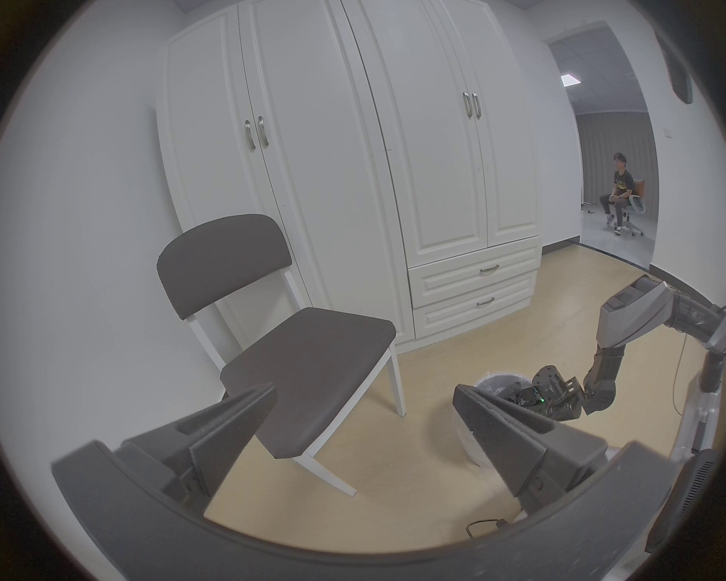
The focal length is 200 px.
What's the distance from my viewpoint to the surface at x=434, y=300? approx. 0.834m
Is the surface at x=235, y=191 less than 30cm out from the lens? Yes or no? no
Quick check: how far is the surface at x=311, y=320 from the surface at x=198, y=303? approx. 0.323m
